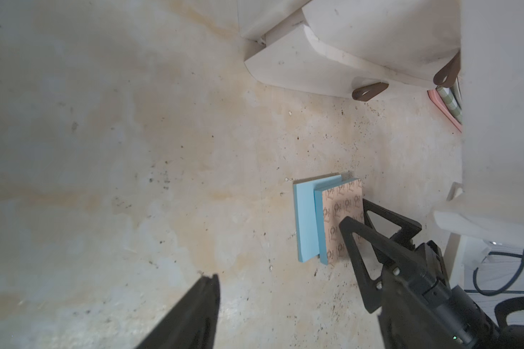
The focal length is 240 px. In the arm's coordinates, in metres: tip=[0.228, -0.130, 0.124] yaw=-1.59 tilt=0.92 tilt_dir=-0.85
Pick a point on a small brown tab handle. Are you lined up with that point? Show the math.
Small brown tab handle: pixel (365, 93)
Where the gripper would land if it went straight down: (186, 233)
Error right in the picture ≈ 0.167 m
Error up in the picture ≈ 0.120 m
Picture right, in the arm's axes = (cos(yaw), sin(yaw)) = (cos(-1.59), sin(-1.59)) = (-0.019, -1.000)
Picture up, in the arm's axes = (-sin(yaw), cos(yaw)) = (1.000, -0.019)
Move = error right × picture right + error up × picture up = 0.167 × (-0.019, -1.000) + 0.120 × (1.000, -0.019) = (0.117, -0.169) m
New position = tip + move = (0.228, -0.130) + (0.117, -0.169) = (0.345, -0.299) m
Distance to move = √(0.117² + (-0.169)²) = 0.206 m
Lined up (within 0.02 m)? 0.206 ≥ 0.02, so no
